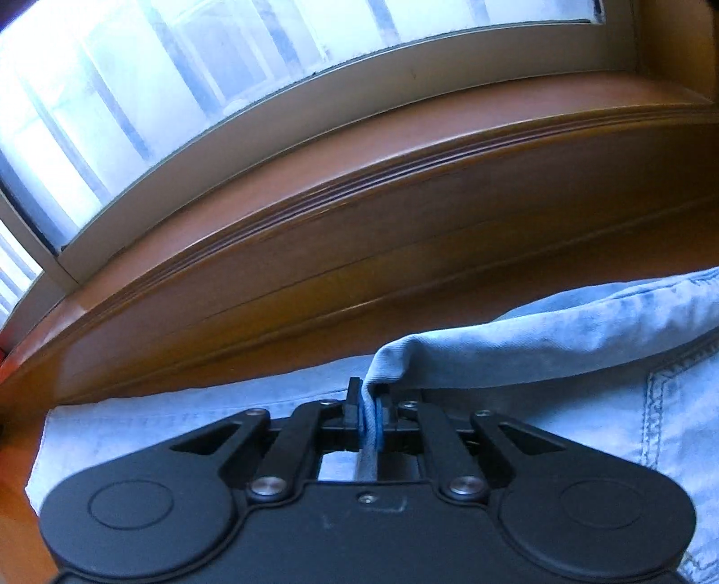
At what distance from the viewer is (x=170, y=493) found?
0.05 m

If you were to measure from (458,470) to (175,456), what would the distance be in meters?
0.06

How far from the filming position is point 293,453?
72 millimetres

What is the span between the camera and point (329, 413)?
0.11 meters

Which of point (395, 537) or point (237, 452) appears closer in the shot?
point (395, 537)

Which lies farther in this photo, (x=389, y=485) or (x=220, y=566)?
(x=389, y=485)

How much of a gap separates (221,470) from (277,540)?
26 mm

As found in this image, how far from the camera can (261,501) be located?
5.4 centimetres

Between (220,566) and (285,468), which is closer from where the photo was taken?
(220,566)

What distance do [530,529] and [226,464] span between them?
0.211ft

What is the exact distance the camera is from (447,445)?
7.6 centimetres

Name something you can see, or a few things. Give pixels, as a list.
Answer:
- pale-blue denim garment (562, 342)
- window sill (360, 148)

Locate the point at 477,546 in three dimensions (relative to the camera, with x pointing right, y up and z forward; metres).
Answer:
(0.018, -0.039, 0.042)

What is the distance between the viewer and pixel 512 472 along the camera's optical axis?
6.3 centimetres

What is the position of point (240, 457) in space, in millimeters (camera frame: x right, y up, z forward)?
(-32, -38, 74)

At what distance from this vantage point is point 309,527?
4.9cm

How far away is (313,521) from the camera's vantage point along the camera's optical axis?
0.05 metres

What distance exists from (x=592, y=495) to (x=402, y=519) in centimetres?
3.9
